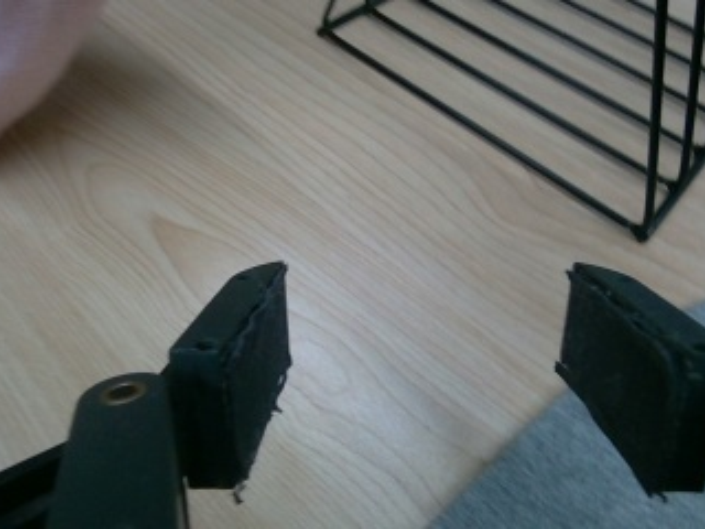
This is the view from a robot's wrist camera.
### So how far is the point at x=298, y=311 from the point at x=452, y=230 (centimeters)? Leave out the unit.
6.9

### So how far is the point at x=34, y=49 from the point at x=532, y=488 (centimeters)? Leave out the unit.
22.5

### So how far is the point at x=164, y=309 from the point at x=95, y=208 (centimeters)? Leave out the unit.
5.7

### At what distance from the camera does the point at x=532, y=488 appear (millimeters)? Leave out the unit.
136

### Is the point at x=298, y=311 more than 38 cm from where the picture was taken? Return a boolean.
false

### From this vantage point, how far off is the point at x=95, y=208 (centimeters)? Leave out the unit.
19.5

